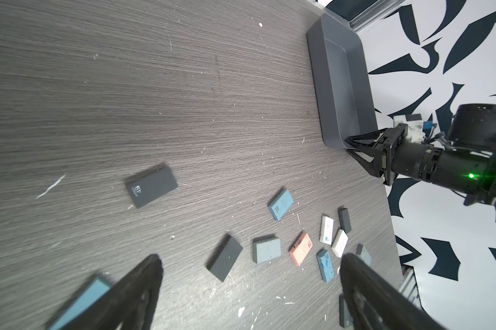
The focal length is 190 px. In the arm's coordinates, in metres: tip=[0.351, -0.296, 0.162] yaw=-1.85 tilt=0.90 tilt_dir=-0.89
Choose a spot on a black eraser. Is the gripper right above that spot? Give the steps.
Black eraser: at (154, 185)
Going straight down, the gripper lands at: (173, 233)
Offset right in the image: about -0.024 m
Offset up in the image: about 0.049 m
Image right, in the arm's axes = (cos(yaw), sin(yaw)) = (cos(-1.85), sin(-1.85)) = (-0.276, -0.961)
Image up, in the arm's axes = (-sin(yaw), cos(yaw)) = (0.961, -0.276)
Move = offset right * image right + offset up * image up = -0.024 * (-0.276, -0.961) + 0.049 * (0.961, -0.276) = (0.054, 0.010) m
Goal = tip + move = (0.351, -0.296) + (0.054, 0.010) = (0.405, -0.286) m
Distance to move = sqrt(0.054^2 + 0.010^2) = 0.055 m
Lined up (within 0.02 m)? 0.055 >= 0.02, so no
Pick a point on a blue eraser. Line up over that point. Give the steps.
Blue eraser: at (282, 203)
Going straight down, the gripper lands at: (173, 233)
Offset right in the image: about 0.163 m
Offset up in the image: about 0.032 m
Image right, in the arm's axes = (cos(yaw), sin(yaw)) = (cos(-1.85), sin(-1.85)) = (-0.276, -0.961)
Image up, in the arm's axes = (-sin(yaw), cos(yaw)) = (0.961, -0.276)
Move = offset right * image right + offset up * image up = 0.163 * (-0.276, -0.961) + 0.032 * (0.961, -0.276) = (-0.014, -0.165) m
Goal = tip + move = (0.351, -0.296) + (-0.014, -0.165) = (0.337, -0.461) m
Distance to move = sqrt((-0.014)^2 + (-0.165)^2) = 0.166 m
Lined up already (within 0.02 m)? 0.166 >= 0.02, so no
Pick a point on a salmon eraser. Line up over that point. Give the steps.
Salmon eraser: at (299, 251)
Going straight down, the gripper lands at: (173, 233)
Offset right in the image: about 0.200 m
Offset up in the image: about -0.040 m
Image right, in the arm's axes = (cos(yaw), sin(yaw)) = (cos(-1.85), sin(-1.85)) = (-0.276, -0.961)
Image up, in the arm's axes = (-sin(yaw), cos(yaw)) = (0.961, -0.276)
Move = offset right * image right + offset up * image up = 0.200 * (-0.276, -0.961) + (-0.040) * (0.961, -0.276) = (-0.094, -0.181) m
Goal = tip + move = (0.351, -0.296) + (-0.094, -0.181) = (0.257, -0.477) m
Distance to move = sqrt((-0.094)^2 + (-0.181)^2) = 0.204 m
Lined up already (within 0.02 m)? 0.204 >= 0.02, so no
